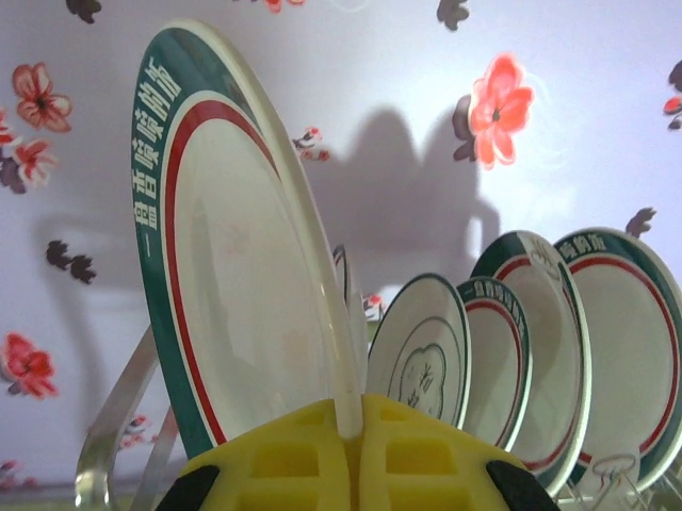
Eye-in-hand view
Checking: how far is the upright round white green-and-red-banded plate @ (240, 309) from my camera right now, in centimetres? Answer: Its depth is about 17.5 centimetres.
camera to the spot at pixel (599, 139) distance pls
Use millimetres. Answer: It's 475 millimetres away.
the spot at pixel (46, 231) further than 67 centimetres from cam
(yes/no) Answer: No
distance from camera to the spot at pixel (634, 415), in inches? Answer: Maybe 10.4 inches.
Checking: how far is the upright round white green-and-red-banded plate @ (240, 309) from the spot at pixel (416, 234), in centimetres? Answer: Roughly 37.4 centimetres in a straight line.
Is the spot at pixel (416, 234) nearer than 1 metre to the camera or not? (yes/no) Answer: Yes
